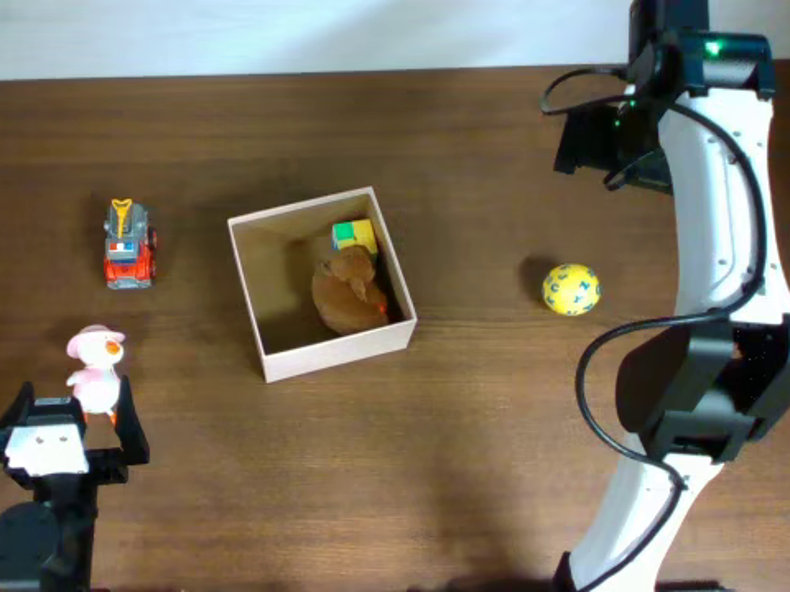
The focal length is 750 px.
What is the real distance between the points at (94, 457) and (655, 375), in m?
0.478
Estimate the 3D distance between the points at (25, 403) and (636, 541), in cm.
58.1
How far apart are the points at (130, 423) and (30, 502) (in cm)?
12.8
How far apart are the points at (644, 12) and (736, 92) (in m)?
0.150
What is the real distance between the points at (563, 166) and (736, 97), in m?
0.231
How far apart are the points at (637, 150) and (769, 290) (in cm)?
23.3
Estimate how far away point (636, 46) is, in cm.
66.1
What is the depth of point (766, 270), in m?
0.504
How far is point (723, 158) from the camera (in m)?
0.532
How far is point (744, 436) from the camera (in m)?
0.543
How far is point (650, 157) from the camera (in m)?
0.696
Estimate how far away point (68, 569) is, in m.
0.624
